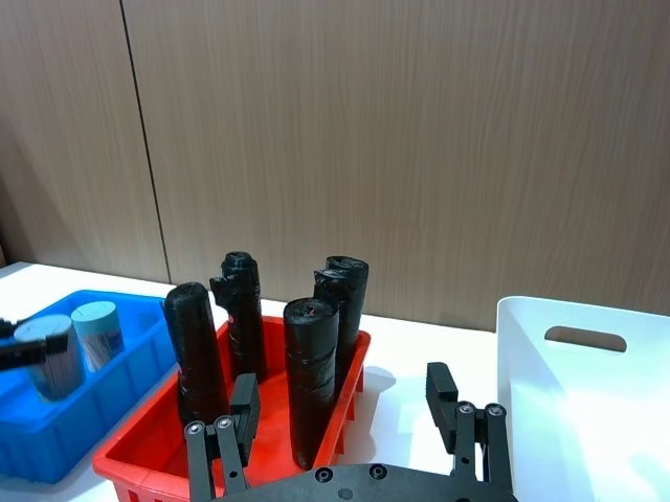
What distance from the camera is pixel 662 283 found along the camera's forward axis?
51.4cm

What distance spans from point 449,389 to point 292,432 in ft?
0.884

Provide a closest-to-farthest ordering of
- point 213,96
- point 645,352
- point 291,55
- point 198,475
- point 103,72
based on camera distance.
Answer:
point 198,475 → point 645,352 → point 291,55 → point 213,96 → point 103,72

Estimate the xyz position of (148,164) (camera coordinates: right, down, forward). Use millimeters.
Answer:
(-311, -146, 690)

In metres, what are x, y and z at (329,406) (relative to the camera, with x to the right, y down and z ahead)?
(-0.003, 0.137, 0.364)

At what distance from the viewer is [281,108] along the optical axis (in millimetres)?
586

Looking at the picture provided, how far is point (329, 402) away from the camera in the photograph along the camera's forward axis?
36.2 centimetres

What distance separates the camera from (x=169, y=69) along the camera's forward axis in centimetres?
61.8

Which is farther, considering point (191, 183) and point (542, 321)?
point (191, 183)

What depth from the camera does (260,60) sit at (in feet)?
1.875

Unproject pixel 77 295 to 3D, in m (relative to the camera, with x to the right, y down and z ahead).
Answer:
(-0.357, 0.062, 0.573)

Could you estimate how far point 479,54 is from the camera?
488 mm

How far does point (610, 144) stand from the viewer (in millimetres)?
479

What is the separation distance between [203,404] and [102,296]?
0.931 ft

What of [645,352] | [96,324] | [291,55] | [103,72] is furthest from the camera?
[103,72]

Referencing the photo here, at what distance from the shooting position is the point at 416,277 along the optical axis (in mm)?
614

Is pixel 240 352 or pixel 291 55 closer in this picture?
pixel 240 352

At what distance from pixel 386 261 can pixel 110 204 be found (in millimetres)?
510

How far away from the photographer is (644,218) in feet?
1.623

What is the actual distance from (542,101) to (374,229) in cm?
26.8

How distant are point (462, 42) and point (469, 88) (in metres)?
0.053

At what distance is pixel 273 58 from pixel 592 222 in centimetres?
47.0
